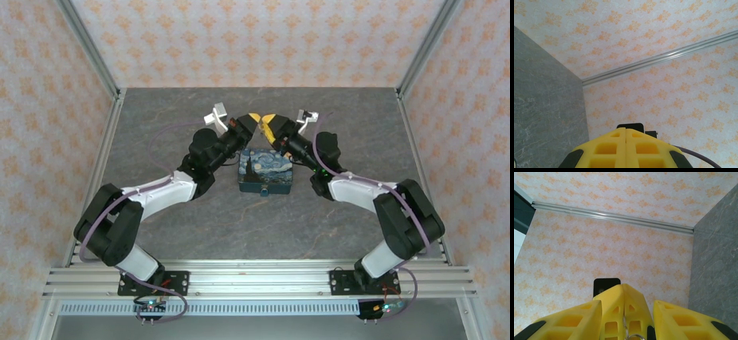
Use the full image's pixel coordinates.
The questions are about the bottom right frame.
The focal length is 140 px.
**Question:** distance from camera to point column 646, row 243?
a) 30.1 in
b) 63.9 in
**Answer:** a)

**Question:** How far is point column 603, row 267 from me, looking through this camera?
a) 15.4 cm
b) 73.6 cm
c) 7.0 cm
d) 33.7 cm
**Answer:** b)

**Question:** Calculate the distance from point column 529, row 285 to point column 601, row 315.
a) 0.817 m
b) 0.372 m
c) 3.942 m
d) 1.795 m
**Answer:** a)

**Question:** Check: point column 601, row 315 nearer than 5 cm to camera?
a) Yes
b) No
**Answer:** b)

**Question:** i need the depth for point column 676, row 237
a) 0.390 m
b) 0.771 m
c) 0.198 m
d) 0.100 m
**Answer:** b)

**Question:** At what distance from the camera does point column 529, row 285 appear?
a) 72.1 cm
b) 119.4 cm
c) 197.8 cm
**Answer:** a)

